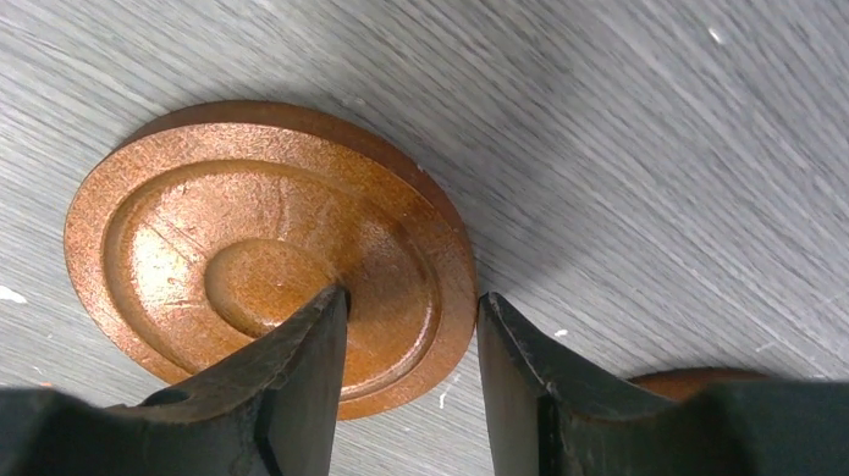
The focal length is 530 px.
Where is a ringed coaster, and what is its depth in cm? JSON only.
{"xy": [257, 204], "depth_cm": 12.6}
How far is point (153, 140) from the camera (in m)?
0.12
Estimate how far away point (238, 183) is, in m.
0.12
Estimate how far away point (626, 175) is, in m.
0.13
